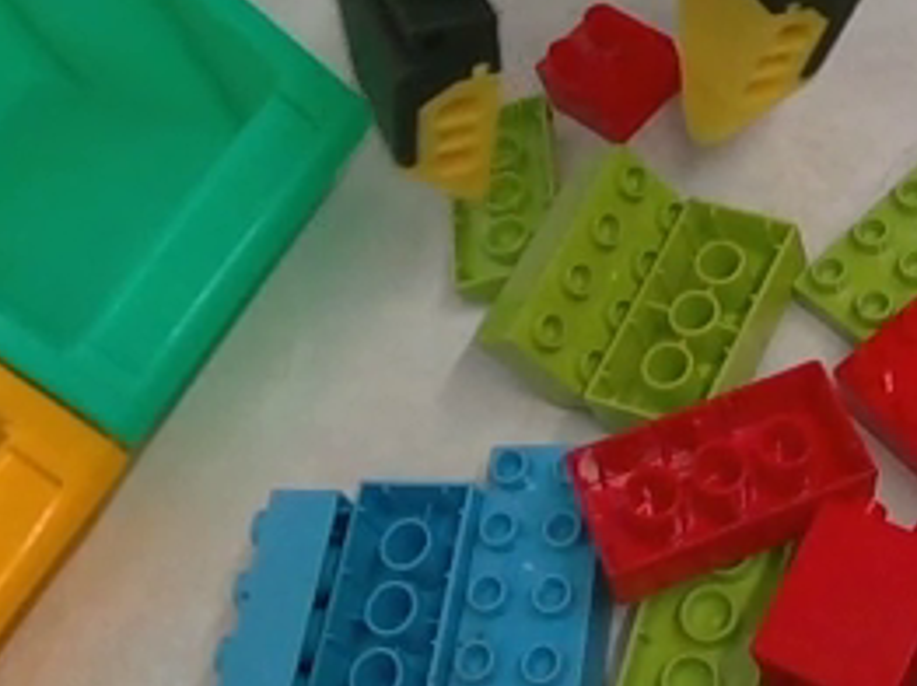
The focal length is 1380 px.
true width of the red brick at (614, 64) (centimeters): 4
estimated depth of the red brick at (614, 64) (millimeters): 410
